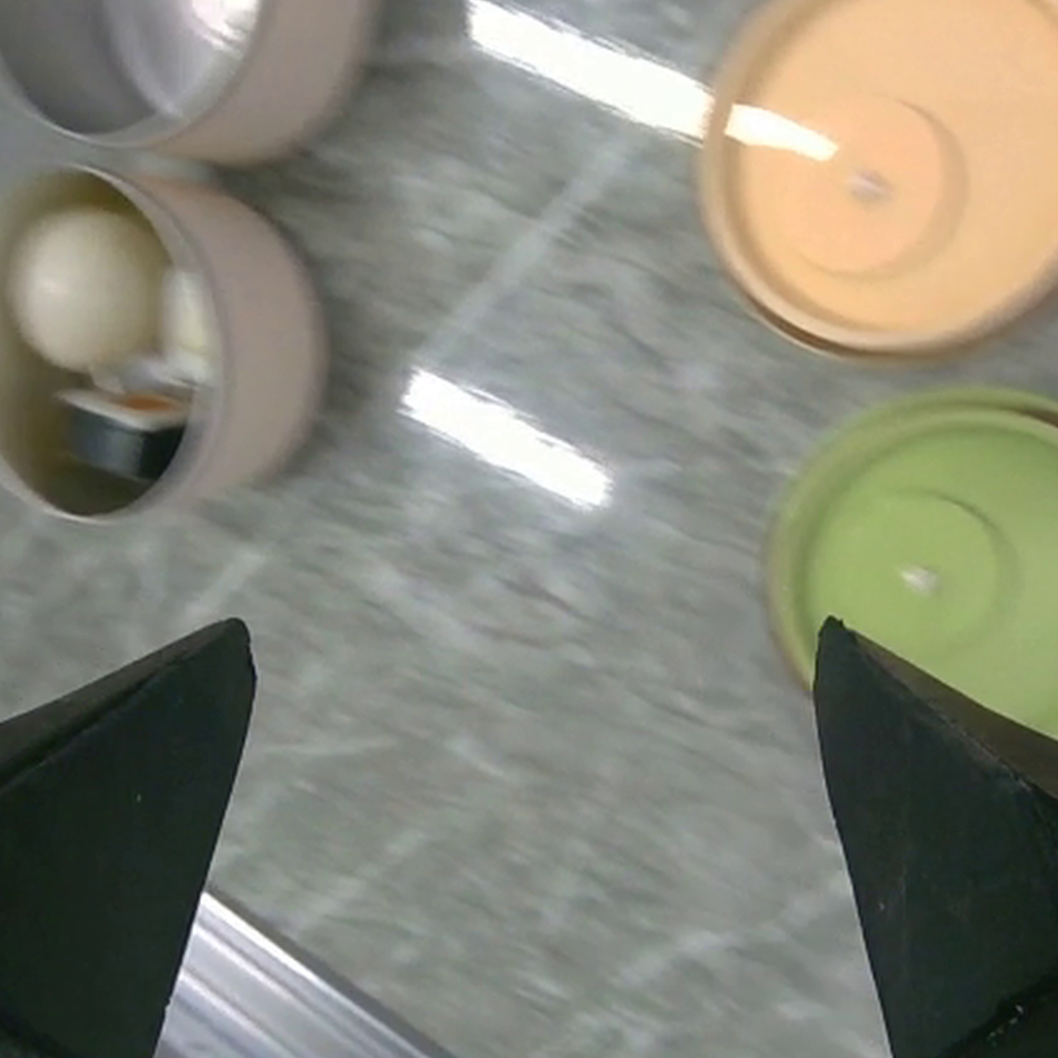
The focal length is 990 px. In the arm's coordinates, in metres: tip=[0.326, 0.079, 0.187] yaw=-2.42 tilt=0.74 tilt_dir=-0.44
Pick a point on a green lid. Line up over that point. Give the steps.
Green lid: at (974, 529)
Going straight down, the gripper lands at: (744, 476)
Error right in the picture ≈ 0.069 m
Error up in the picture ≈ -0.010 m
Picture right, in the arm's axes = (cos(yaw), sin(yaw)) = (cos(-2.42), sin(-2.42)) = (-0.751, -0.661)
Picture up, in the arm's axes = (-sin(yaw), cos(yaw)) = (0.661, -0.751)
Move = error right × picture right + error up × picture up = 0.069 × (-0.751, -0.661) + (-0.010) × (0.661, -0.751) = (-0.058, -0.038) m
Target = tip + move = (0.326, 0.079) + (-0.058, -0.038) = (0.268, 0.041) m
Length of the move = √((-0.058)² + (-0.038)²) = 0.069 m
Lined up before the move (within 0.02 m)? 0.069 ≥ 0.02, so no
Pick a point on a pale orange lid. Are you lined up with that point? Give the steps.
Pale orange lid: at (919, 131)
Going straight down, the gripper lands at: (744, 476)
Error right in the picture ≈ 0.047 m
Error up in the picture ≈ 0.099 m
Picture right, in the arm's axes = (cos(yaw), sin(yaw)) = (cos(-2.42), sin(-2.42)) = (-0.751, -0.661)
Picture up, in the arm's axes = (-sin(yaw), cos(yaw)) = (0.661, -0.751)
Move = error right × picture right + error up × picture up = 0.047 × (-0.751, -0.661) + 0.099 × (0.661, -0.751) = (0.030, -0.105) m
Target = tip + move = (0.326, 0.079) + (0.030, -0.105) = (0.356, -0.026) m
Length of the move = √(0.030² + (-0.105)²) = 0.109 m
Lined up (within 0.02 m)? 0.109 ≥ 0.02, so no
